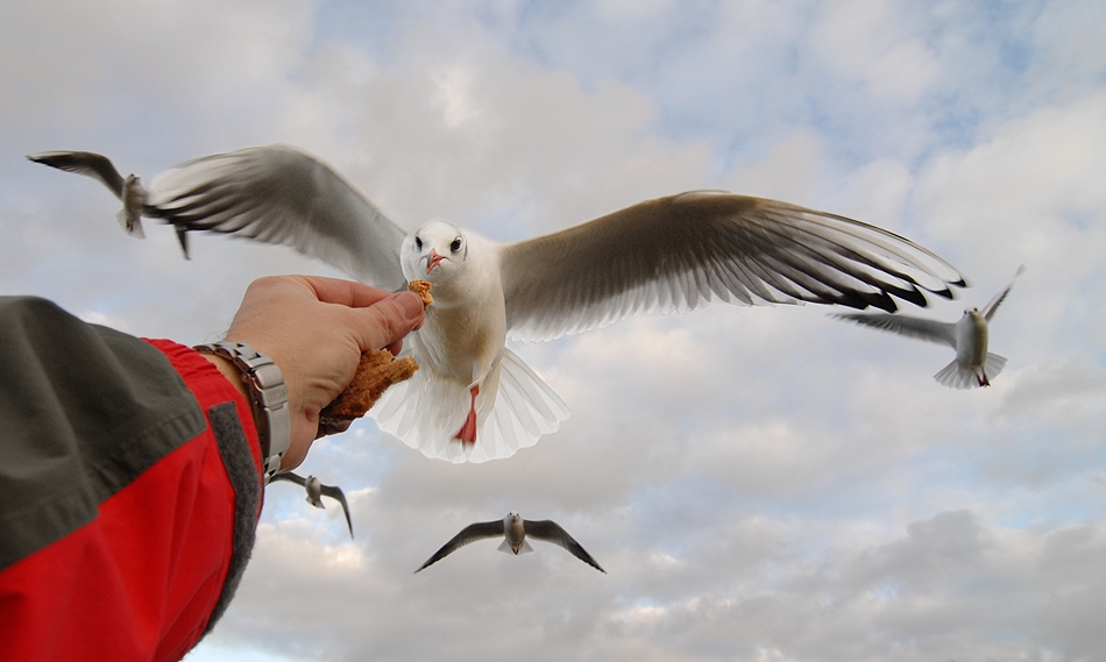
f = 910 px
Q1. The piece of bread seen at [374, 375], length end to end?
A1. 9.8 centimetres

Q2. Is the wristwatch seen at [261, 399] or the piece of bread seen at [374, 375] the nearer one?
A2. the wristwatch

